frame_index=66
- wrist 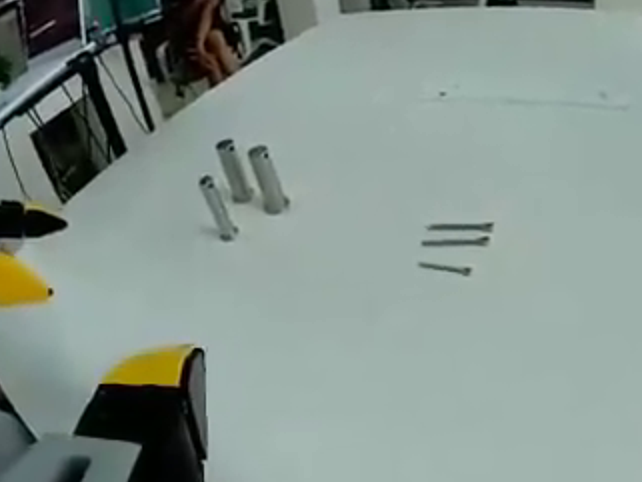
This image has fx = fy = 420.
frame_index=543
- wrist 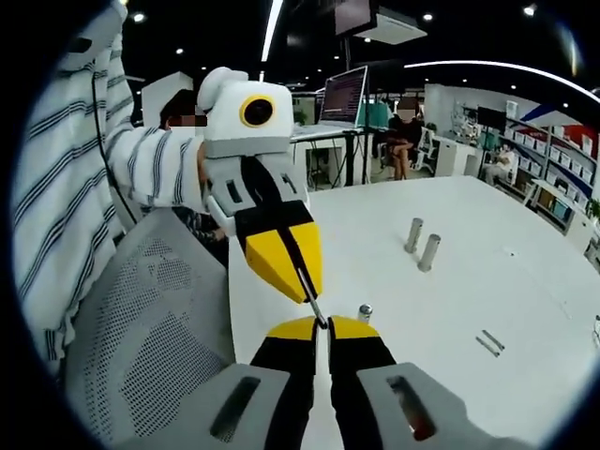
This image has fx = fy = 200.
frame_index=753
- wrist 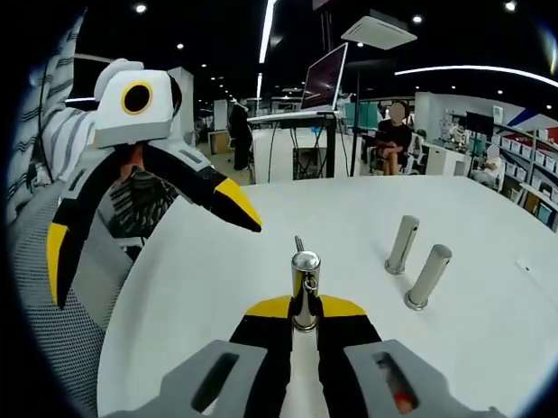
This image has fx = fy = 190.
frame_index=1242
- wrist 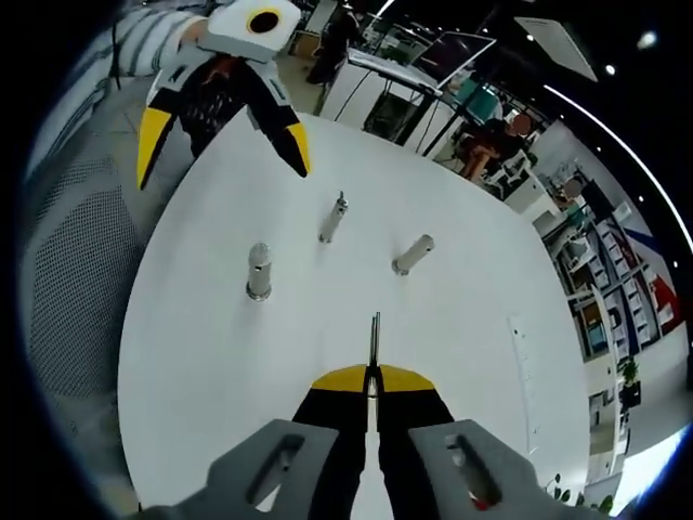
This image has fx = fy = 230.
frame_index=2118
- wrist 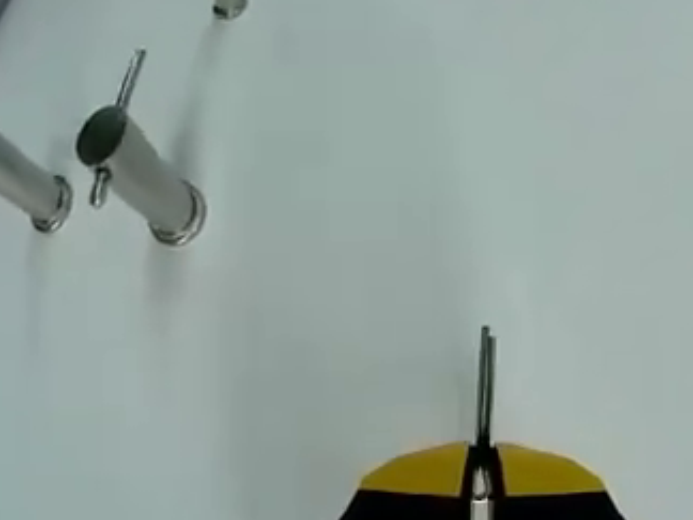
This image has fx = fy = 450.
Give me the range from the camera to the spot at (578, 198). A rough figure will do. About 171 millimetres
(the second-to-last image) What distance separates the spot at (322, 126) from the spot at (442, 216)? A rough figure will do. About 325 millimetres
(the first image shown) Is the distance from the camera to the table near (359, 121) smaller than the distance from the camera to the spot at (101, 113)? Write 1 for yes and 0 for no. 1
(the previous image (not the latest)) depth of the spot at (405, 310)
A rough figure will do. About 276 millimetres
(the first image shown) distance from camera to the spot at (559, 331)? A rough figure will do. About 234 millimetres
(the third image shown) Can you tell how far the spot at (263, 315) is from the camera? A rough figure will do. About 83 millimetres
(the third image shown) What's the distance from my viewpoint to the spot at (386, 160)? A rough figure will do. About 1806 millimetres
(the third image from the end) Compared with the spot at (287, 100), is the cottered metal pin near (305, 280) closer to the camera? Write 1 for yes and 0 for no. 1
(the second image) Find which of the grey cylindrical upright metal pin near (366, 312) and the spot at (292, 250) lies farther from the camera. The grey cylindrical upright metal pin near (366, 312)
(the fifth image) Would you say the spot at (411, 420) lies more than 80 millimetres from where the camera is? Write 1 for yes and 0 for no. 1
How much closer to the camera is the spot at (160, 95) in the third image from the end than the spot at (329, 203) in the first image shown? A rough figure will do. 291 millimetres
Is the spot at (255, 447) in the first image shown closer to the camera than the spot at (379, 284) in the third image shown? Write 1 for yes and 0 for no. 0
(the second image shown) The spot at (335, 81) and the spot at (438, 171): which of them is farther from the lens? The spot at (438, 171)
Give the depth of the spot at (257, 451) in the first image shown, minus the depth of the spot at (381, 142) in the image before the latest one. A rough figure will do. -272 millimetres
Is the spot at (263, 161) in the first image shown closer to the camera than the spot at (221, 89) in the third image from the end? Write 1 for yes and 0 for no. 1
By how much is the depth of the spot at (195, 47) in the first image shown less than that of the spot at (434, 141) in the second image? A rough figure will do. 729 millimetres
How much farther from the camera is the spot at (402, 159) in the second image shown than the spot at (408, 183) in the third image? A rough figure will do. 1516 millimetres
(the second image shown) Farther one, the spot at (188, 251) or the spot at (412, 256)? The spot at (412, 256)
